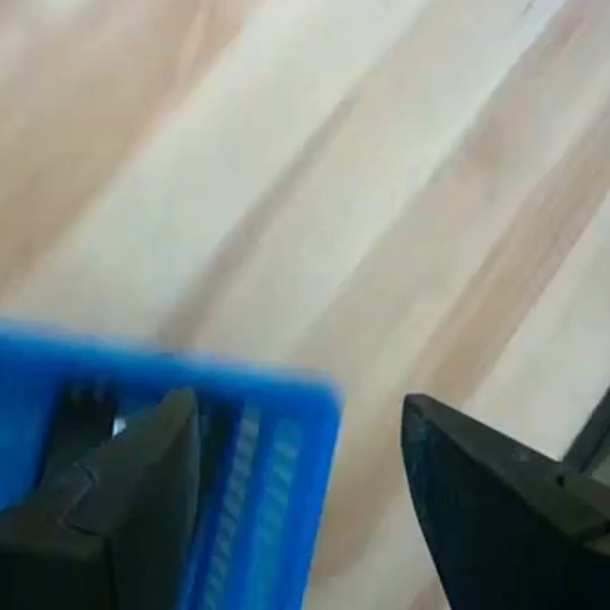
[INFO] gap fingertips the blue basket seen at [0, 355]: 8.8 centimetres
